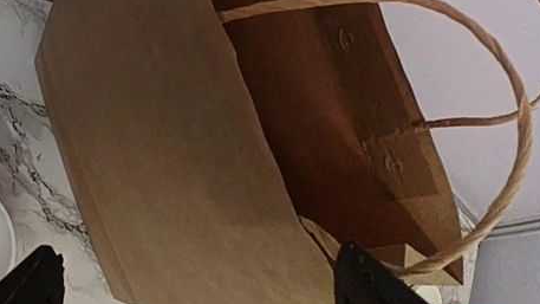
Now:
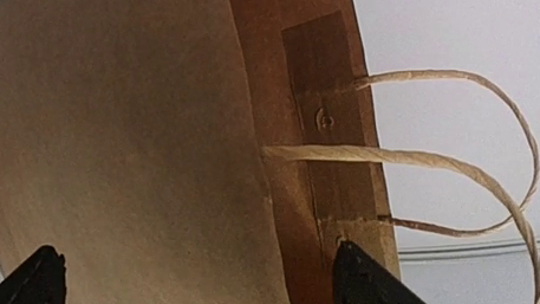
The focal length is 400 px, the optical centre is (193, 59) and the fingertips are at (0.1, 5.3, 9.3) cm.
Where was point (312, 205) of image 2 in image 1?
[355, 128]
